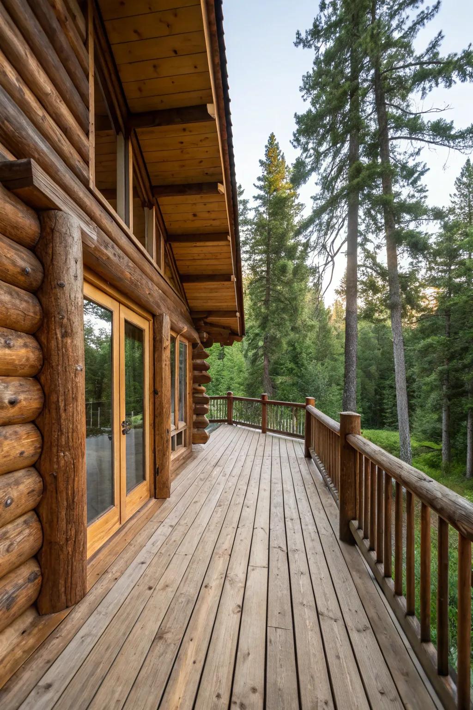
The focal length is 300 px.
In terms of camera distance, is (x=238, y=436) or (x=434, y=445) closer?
(x=238, y=436)

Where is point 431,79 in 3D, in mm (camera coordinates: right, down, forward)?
(4884, -6884, 7566)

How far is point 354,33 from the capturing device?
779cm

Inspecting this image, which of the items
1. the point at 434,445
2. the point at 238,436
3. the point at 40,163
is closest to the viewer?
the point at 40,163

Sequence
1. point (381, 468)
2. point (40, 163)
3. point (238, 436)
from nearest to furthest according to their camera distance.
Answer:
point (40, 163), point (381, 468), point (238, 436)

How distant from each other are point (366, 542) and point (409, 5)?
11983 millimetres

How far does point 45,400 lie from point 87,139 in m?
1.76

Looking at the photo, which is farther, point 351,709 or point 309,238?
point 309,238

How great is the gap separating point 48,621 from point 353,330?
8.93 metres

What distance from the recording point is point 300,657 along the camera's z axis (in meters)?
1.56

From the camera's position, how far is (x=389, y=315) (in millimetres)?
10086

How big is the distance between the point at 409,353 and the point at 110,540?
17636 mm

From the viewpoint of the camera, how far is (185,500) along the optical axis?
362 cm

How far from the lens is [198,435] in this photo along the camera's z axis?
19.8 feet

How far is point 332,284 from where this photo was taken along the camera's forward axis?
376 inches

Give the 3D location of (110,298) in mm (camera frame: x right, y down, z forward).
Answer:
(-1080, -481, 2594)

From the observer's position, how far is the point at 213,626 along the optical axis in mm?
1763

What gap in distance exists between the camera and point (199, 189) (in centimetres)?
336

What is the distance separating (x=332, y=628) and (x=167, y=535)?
1.59 m

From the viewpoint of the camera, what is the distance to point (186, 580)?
217 cm

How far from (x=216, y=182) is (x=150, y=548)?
3641 mm

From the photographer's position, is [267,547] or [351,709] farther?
[267,547]

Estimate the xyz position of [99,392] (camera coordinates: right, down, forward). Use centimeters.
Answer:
(-108, 30, 238)
